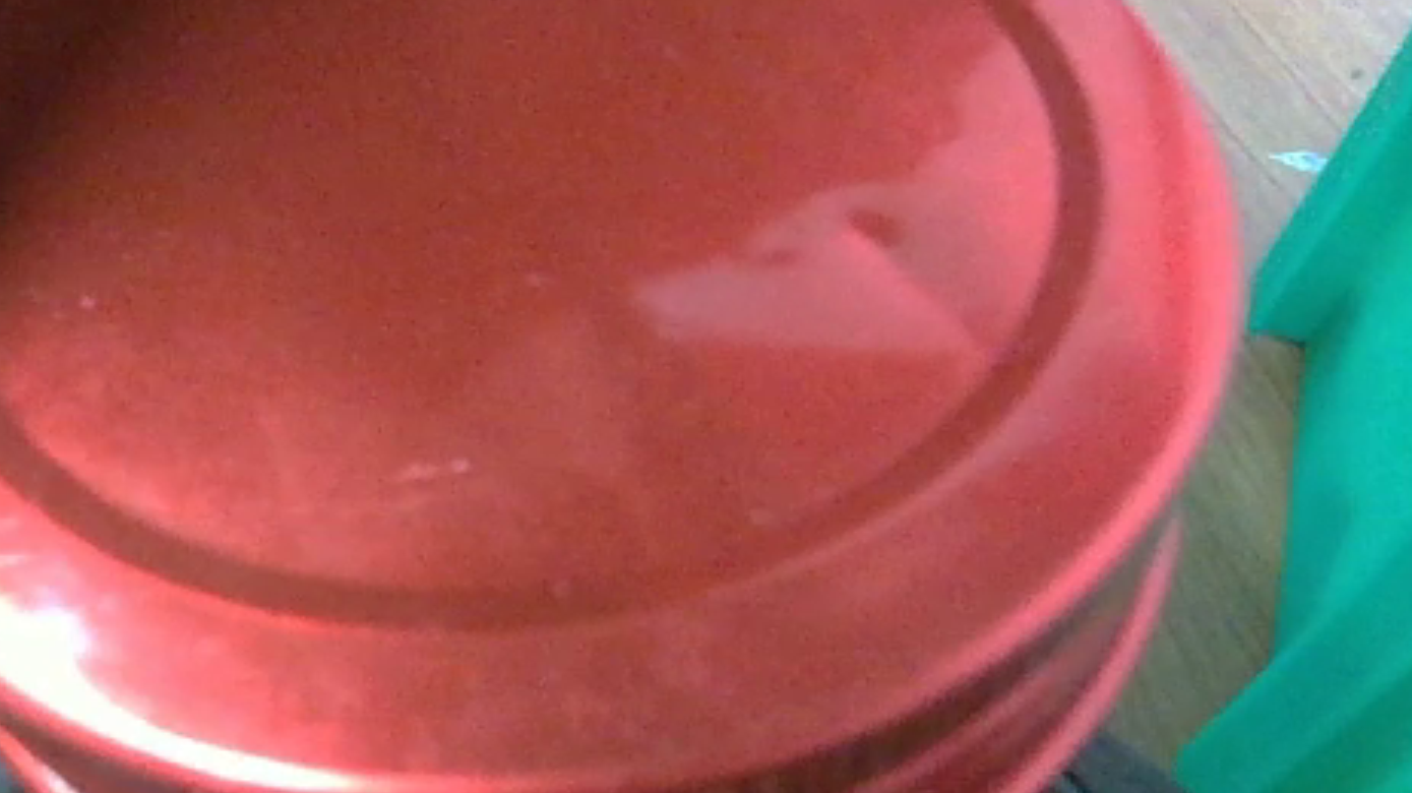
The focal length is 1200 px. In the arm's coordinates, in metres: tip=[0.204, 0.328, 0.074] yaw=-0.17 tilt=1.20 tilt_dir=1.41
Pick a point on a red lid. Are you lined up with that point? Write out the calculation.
Red lid: pixel (526, 382)
Spot straight below the gripper: (551, 720)
Gap right in the image ≈ 0.001 m
Gap up in the image ≈ -0.011 m, after correcting for the viewing angle (in raw pixels, the point is above the landing spot)
Image right, in the arm's axes = (cos(yaw), sin(yaw)) = (cos(-0.17), sin(-0.17)) = (0.986, -0.169)
Image up, in the arm's axes = (-sin(yaw), cos(yaw)) = (0.169, 0.986)
Move = gap right × image right + gap up × image up = 0.001 × (0.986, -0.169) + (-0.011) × (0.169, 0.986) = (-0.001, -0.011) m
Target = tip + move = (0.204, 0.328) + (-0.001, -0.011) = (0.203, 0.317) m
Distance to move = √((-0.001)² + (-0.011)²) = 0.011 m
Lined up (within 0.02 m)? 0.011 < 0.02, so yes
